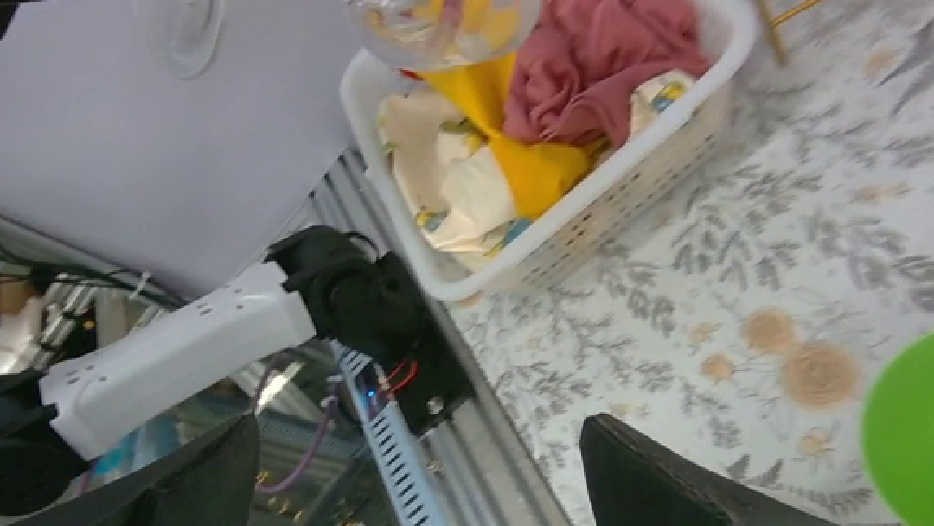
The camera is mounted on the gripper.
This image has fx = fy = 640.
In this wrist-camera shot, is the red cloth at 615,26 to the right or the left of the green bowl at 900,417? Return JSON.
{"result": "left"}
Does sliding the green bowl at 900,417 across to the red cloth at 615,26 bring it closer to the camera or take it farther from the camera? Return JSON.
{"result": "farther"}
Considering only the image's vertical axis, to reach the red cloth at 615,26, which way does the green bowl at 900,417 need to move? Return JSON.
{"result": "up"}
